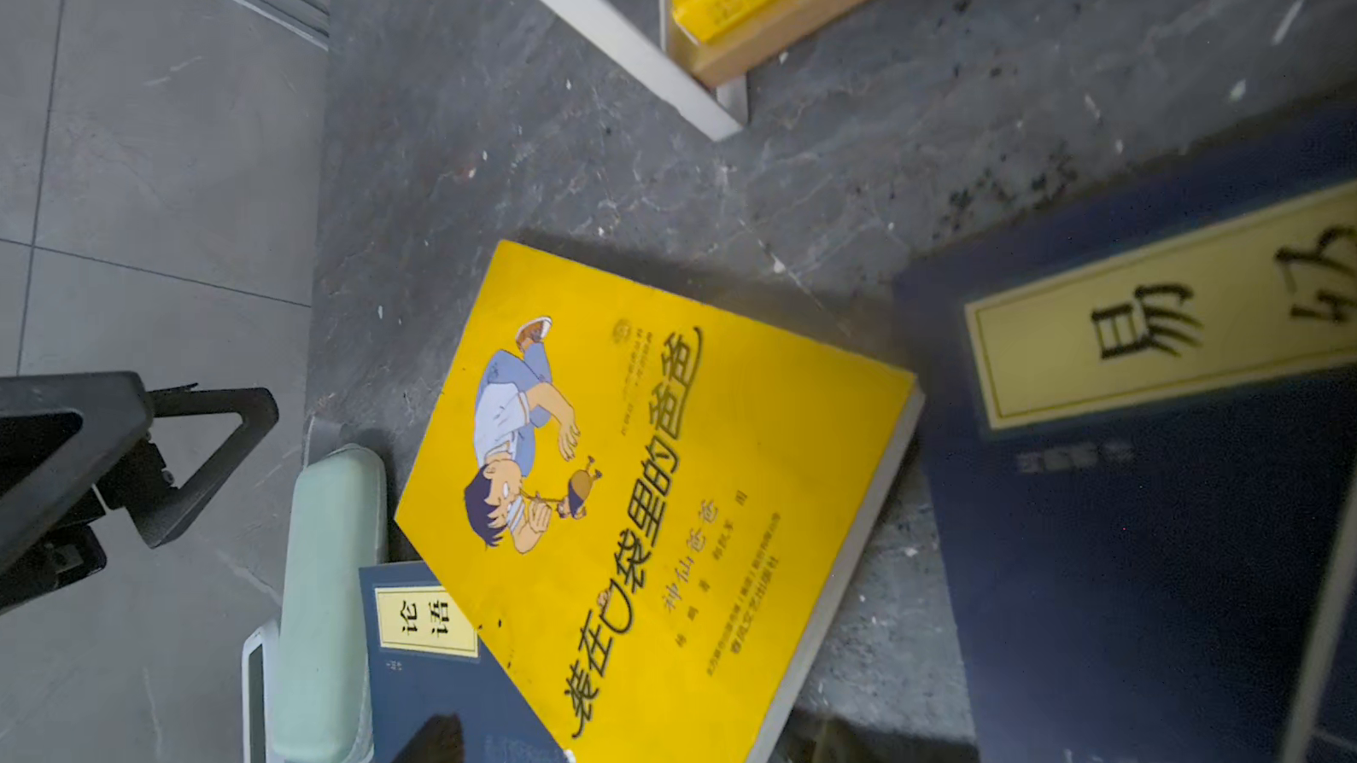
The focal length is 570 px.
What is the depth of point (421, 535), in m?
0.273
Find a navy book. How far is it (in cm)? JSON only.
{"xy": [1153, 337], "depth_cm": 11.9}
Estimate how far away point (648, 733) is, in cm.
16.8
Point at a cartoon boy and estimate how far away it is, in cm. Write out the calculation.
Position in the image: (521, 401)
Edge pixels: (512, 539), (540, 317)
Size in the image = sqrt((540 - 512)**2 + (539 - 317)**2) = 224 px
True size ~ 8.8 cm
Distance from the camera = focal length * true size / size in the image = 570 * 8.8 / 224 = 22.4 cm
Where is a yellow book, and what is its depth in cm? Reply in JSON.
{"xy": [658, 462], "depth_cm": 18.9}
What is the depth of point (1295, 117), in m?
0.108
